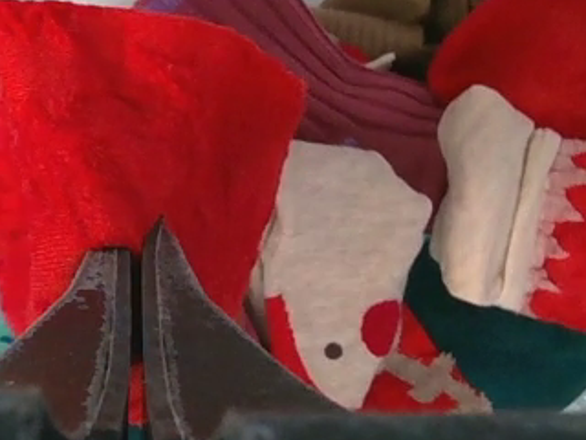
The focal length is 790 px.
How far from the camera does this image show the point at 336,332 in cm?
30.3

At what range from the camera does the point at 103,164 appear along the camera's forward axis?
0.130 metres

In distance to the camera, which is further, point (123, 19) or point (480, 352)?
point (480, 352)

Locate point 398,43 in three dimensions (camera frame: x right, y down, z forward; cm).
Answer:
(4.9, -8.5, 38.7)

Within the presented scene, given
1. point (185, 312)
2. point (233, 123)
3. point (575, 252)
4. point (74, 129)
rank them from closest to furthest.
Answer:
point (185, 312), point (74, 129), point (233, 123), point (575, 252)

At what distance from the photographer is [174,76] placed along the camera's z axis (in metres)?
0.146

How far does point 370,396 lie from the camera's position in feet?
1.032

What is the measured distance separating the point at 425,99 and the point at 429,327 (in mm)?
96

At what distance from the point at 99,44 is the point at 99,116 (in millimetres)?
16

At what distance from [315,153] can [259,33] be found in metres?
0.054

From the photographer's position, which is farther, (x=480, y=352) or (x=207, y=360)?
(x=480, y=352)

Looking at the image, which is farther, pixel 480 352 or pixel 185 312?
pixel 480 352

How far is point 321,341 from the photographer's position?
301 millimetres

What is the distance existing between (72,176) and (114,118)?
14 millimetres

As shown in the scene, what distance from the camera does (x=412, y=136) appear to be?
0.343 meters

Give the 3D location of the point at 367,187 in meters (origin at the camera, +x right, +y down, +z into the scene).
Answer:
(0.026, -0.012, 0.307)

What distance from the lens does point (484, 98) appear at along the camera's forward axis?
32.5 cm

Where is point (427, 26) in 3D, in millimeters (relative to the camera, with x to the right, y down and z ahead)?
(63, -94, 393)

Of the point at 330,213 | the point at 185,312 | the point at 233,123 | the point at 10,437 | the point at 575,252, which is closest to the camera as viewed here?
the point at 10,437

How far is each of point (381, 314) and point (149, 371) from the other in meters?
0.230

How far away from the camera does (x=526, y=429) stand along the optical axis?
36 millimetres

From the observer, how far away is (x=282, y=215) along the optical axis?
29.3 centimetres

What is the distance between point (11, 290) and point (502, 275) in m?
0.233
